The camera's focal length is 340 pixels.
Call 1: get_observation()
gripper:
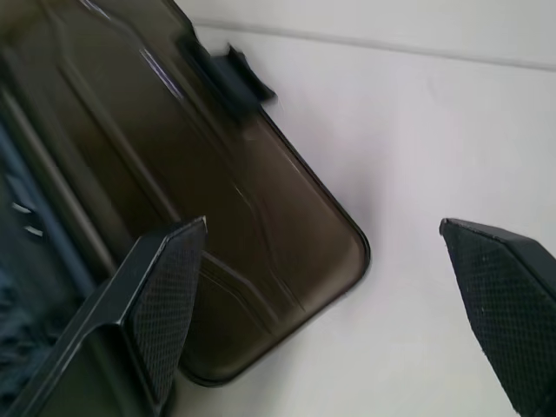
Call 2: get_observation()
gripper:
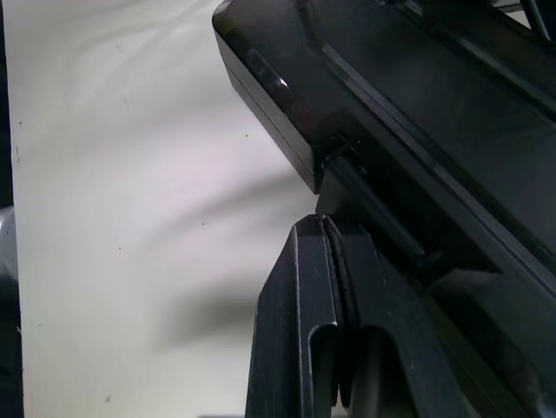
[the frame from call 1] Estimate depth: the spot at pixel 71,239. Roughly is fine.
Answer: about 121 millimeters
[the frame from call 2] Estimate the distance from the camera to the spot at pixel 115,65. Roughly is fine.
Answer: about 153 millimeters
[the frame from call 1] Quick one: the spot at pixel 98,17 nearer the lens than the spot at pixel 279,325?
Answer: no
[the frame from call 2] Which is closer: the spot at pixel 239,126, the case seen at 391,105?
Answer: the case seen at 391,105
